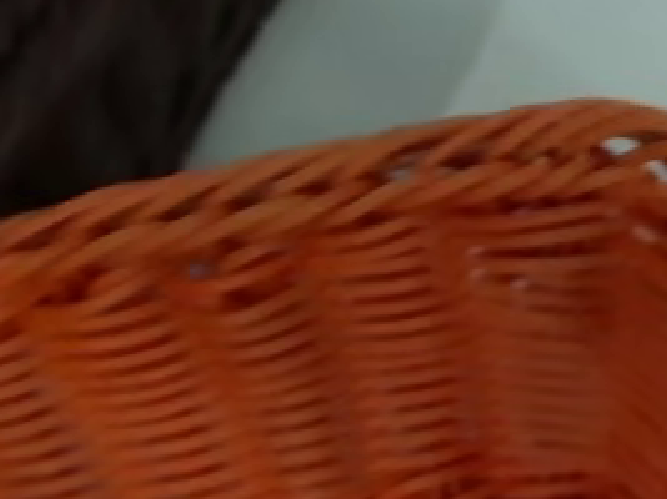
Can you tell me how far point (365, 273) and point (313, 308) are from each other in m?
0.011

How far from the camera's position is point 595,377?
0.270 metres

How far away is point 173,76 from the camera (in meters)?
0.315

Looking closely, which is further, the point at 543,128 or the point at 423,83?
the point at 423,83

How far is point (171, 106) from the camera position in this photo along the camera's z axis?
1.046 feet

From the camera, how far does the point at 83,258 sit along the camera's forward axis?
247 mm

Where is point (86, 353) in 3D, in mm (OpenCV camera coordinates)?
(-41, 17, 263)

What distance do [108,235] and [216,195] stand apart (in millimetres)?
18

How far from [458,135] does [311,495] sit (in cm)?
7.9

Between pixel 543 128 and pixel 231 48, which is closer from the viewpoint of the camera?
pixel 543 128

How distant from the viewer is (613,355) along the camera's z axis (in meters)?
0.265

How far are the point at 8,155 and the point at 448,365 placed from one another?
8.3cm

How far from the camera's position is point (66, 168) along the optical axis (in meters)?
0.285

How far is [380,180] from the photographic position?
0.815 feet

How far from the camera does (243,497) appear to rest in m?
0.286

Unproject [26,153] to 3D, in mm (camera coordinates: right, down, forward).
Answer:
(-52, -17, 267)

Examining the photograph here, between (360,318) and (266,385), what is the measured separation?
22mm

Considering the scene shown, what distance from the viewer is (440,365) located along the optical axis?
27.2 cm

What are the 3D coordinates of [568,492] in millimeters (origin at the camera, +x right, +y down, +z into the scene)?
(44, 46, 285)

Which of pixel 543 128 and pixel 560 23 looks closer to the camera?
pixel 543 128

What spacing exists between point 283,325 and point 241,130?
94mm
